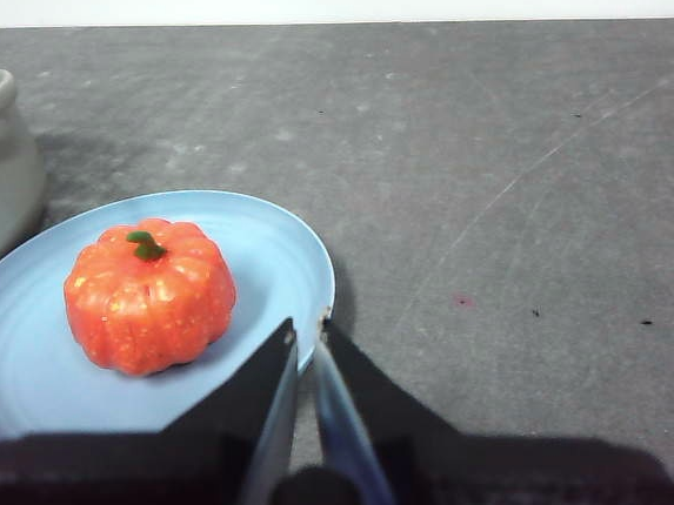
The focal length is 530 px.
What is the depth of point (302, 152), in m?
0.442
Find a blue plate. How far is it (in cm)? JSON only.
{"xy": [13, 376], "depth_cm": 26.6}
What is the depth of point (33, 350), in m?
0.281
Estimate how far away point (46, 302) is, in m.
0.309
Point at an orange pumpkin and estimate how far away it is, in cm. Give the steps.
Location: (149, 291)
Edges: (69, 319), (228, 270)
Size in pixels = sqrt((228 - 69)**2 + (319 - 270)**2) = 166 px
Real size ~ 7.5 cm
Distance from the camera = focal length * real size / size in pixels = 530 * 7.5 / 166 = 23.9 cm
